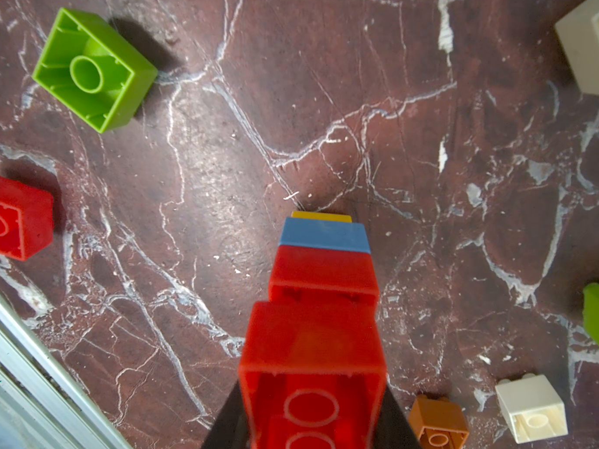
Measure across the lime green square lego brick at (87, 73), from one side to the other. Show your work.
True size: about 3.6 cm
Opposite edges: (63, 103), (119, 35)
Size in pixels = sqrt((119 - 63)^2 + (103 - 35)^2) = 88 px
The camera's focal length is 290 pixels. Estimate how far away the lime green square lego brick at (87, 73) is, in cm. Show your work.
Distance = focal length * true size / size in pixels = 290 * 3.6 / 88 = 11.9 cm
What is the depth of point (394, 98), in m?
0.14
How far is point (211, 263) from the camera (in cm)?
18.2
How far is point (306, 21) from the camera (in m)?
0.13
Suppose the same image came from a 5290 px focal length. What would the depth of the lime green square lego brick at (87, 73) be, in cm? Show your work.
Distance = focal length * true size / size in pixels = 5290 * 3.6 / 88 = 216.4 cm
